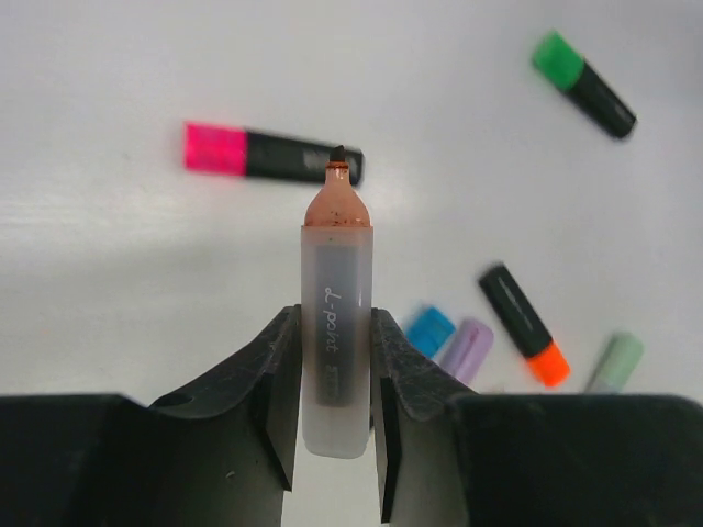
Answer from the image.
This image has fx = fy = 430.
[request] Figure out the length of the green cap at pixel <555, 57>. (Unit: cm) Tell me briefly.
[reply] 3.7 cm, roughly.
[request] depth from camera for the pink cap at pixel <215, 148>
(Unit: cm) Tell me briefly.
[reply] The depth is 23.1 cm.
[request] Quick check: width of the pink cap at pixel <215, 148>? (Unit: cm) Tell me briefly.
[reply] I'd say 3.2 cm.
